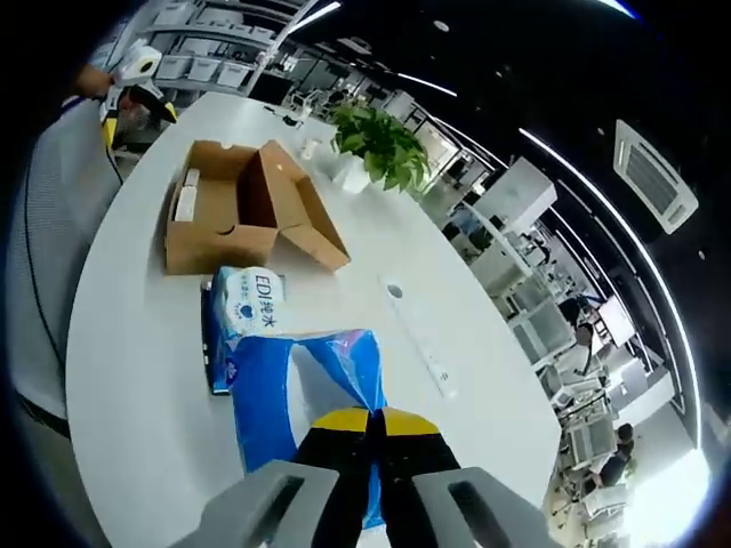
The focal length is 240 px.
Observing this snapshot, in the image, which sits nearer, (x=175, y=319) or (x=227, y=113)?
(x=175, y=319)

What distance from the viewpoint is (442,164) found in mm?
5913

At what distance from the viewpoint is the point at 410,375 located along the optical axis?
0.397 m

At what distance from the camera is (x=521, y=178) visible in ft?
14.564

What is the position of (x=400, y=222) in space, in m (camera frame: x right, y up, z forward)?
(0.085, 0.265, 0.850)

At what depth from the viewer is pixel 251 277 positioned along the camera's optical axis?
0.249 m

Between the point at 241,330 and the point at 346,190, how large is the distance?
67.6 cm

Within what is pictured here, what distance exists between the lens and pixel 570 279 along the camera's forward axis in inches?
192.08

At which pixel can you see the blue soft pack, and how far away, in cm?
(303, 394), 10.8 cm

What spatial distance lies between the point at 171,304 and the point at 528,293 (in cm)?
318.9

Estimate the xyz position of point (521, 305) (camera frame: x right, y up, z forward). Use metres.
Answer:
(1.812, -0.134, 2.646)

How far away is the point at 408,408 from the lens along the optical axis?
346mm

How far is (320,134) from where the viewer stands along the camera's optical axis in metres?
1.153

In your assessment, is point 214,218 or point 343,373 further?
point 214,218

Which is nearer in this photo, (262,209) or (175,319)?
(175,319)

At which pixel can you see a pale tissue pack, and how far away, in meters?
(254, 304), 0.226 meters

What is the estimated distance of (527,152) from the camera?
3975 millimetres

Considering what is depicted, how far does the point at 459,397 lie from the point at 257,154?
2.144ft

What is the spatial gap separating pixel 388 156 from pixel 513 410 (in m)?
0.803
